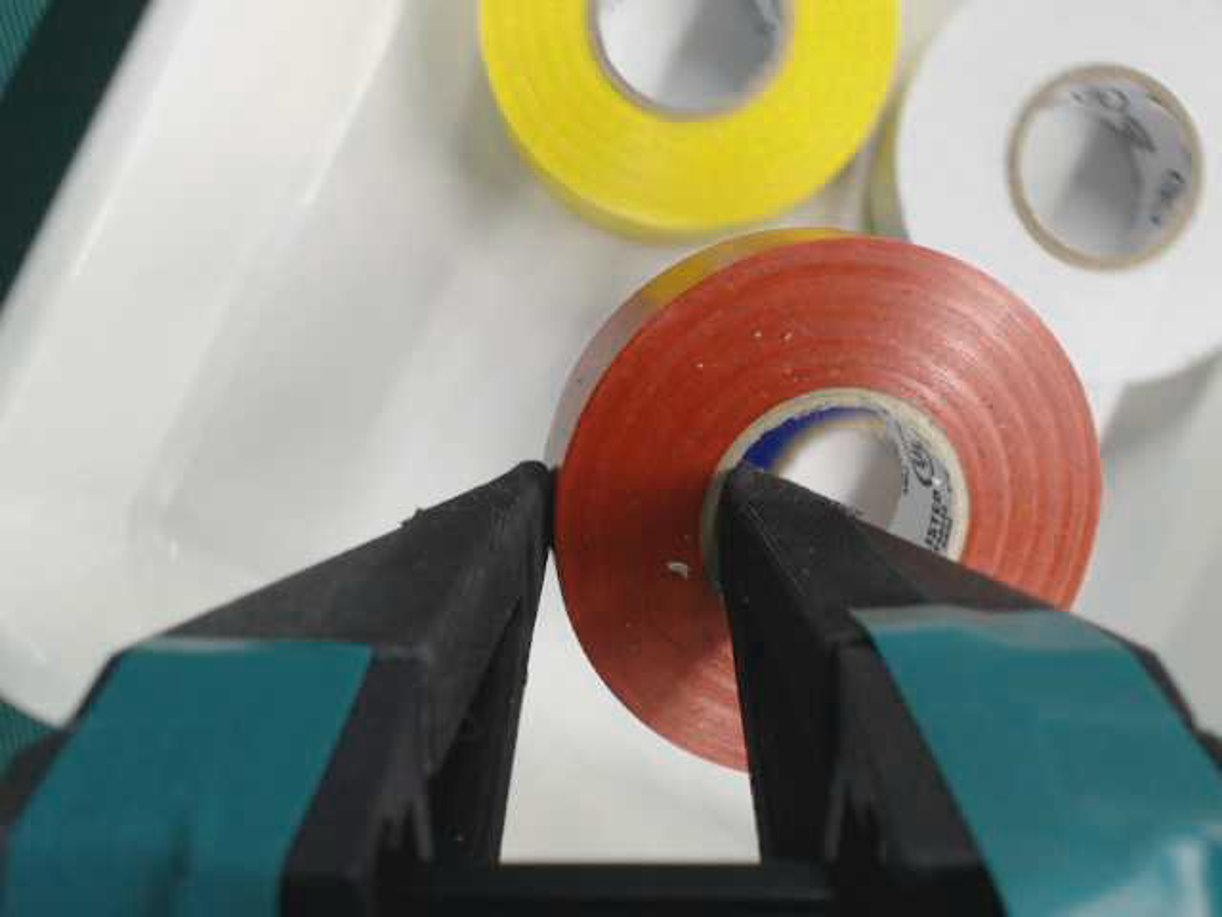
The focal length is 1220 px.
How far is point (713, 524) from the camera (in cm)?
14.9
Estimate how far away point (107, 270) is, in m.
0.193
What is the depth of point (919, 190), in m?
0.217
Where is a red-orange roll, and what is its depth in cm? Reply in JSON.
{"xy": [795, 325], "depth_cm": 14.5}
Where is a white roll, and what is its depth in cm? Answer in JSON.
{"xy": [1051, 153], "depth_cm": 23.3}
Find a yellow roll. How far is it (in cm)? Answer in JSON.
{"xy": [652, 170], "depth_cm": 21.4}
